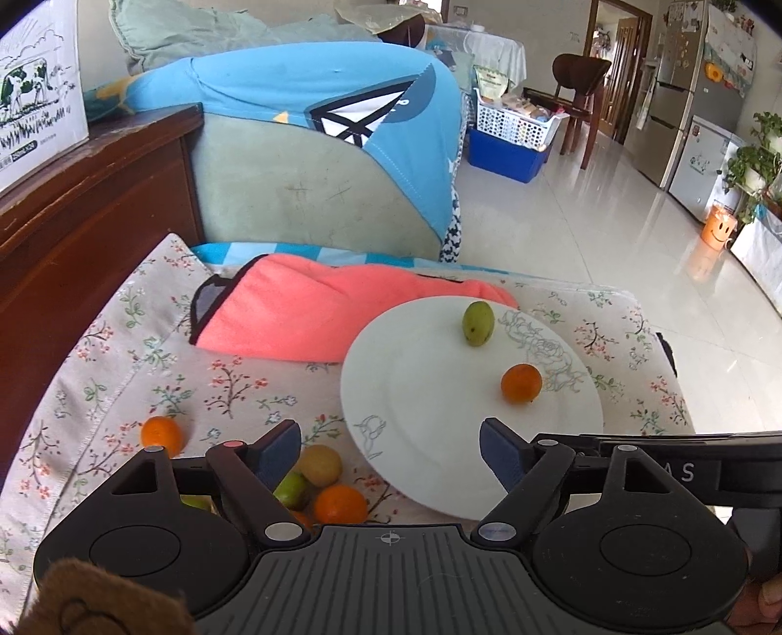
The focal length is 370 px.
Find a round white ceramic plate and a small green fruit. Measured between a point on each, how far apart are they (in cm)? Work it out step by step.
Round white ceramic plate: at (419, 391), depth ≈ 27.1 cm
Small green fruit: at (479, 316), depth ≈ 30.3 cm
Gap in the image plane ≈ 7.9 cm
Depth gap = 30.3 - 27.1 = 3.2 cm
Total distance = √(gap in the image plane² + depth gap²) = √(7.9² + 3.2²) = 8.5 cm
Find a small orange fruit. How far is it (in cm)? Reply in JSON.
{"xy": [159, 431], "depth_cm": 20.5}
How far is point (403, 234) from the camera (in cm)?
41.4
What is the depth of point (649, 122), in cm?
220.7
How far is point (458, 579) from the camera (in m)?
0.047
